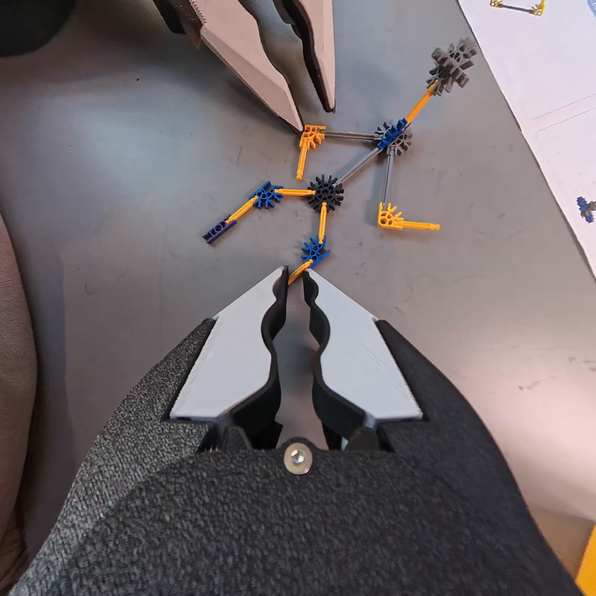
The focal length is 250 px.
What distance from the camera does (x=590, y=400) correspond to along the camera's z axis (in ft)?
0.461

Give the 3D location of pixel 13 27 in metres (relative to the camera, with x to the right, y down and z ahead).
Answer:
(-0.190, -0.180, 0.167)

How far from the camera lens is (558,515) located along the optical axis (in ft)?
0.451

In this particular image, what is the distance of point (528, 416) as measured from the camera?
0.466ft

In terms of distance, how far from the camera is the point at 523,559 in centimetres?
4.2

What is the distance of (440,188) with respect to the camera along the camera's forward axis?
0.154 metres

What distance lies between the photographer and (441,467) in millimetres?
54

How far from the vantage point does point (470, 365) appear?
0.146 meters

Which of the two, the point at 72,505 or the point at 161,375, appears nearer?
the point at 72,505

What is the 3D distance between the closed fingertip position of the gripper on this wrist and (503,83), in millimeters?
175

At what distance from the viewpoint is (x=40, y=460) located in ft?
0.509

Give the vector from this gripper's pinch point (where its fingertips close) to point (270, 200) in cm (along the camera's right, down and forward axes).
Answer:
(-1.7, -4.7, 0.5)

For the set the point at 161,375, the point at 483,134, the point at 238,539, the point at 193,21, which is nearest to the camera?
the point at 238,539

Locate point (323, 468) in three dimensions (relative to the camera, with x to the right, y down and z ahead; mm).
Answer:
(5, 34, 50)

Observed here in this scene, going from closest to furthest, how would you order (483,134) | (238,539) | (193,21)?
(238,539) < (193,21) < (483,134)

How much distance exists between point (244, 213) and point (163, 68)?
0.383 ft

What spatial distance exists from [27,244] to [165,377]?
0.178 metres

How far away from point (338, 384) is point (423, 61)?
0.208 metres

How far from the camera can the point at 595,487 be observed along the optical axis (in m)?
0.137

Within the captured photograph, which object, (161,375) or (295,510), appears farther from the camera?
(161,375)

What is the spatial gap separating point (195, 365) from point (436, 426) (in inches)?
2.69

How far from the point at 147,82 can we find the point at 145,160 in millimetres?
55

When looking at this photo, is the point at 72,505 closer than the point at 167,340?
Yes

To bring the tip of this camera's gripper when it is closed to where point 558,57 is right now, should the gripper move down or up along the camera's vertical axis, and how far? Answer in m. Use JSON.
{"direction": "up", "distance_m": 0.134}

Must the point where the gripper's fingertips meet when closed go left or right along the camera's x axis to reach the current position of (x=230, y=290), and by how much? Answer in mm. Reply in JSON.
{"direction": "left", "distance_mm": 43}

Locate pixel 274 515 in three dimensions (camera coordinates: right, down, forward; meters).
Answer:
(-0.004, 0.038, 0.044)

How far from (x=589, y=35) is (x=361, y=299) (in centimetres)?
21.5
